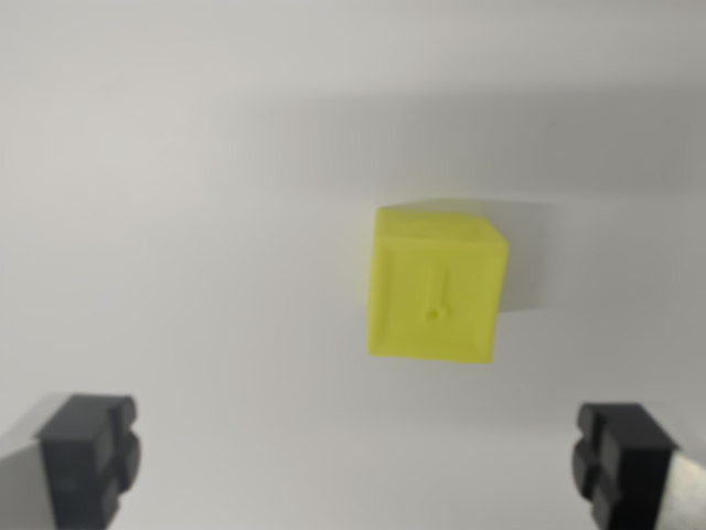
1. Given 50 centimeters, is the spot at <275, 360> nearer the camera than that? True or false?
true
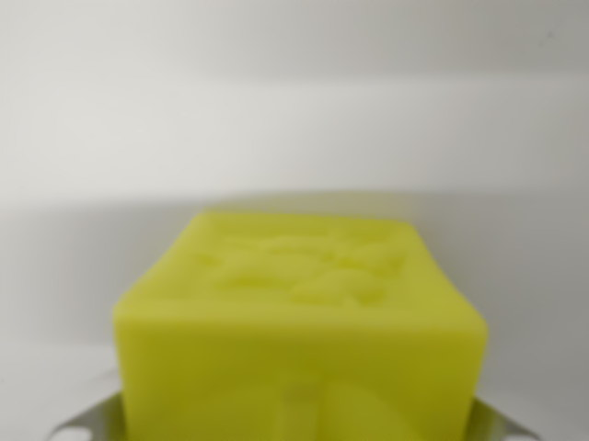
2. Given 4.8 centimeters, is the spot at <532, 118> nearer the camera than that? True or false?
false
